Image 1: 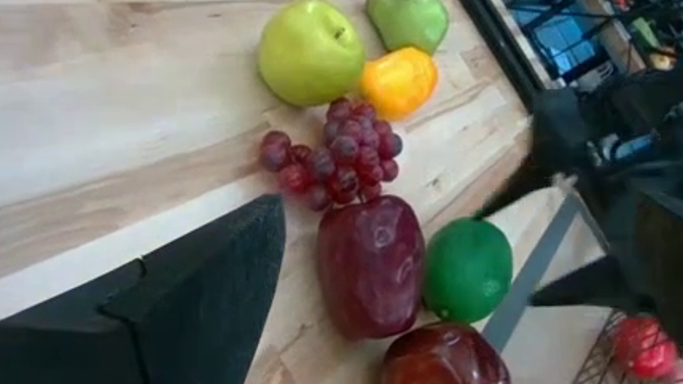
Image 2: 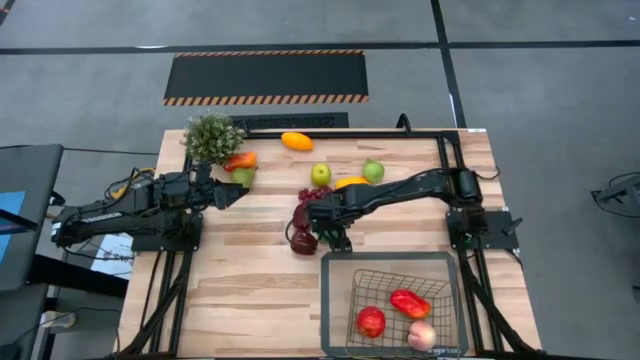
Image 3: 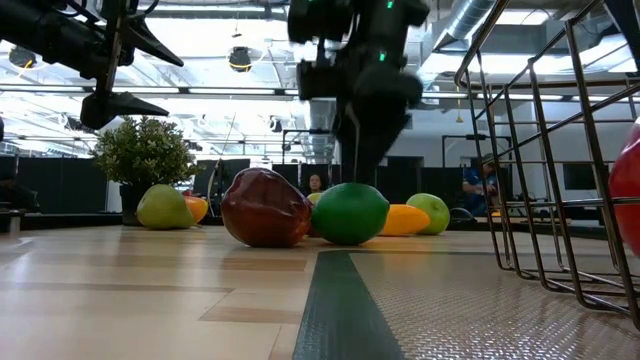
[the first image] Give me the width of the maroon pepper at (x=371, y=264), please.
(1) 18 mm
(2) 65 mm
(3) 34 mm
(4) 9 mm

(2) 65 mm

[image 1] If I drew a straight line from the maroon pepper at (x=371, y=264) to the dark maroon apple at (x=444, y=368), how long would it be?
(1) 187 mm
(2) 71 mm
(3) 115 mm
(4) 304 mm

(2) 71 mm

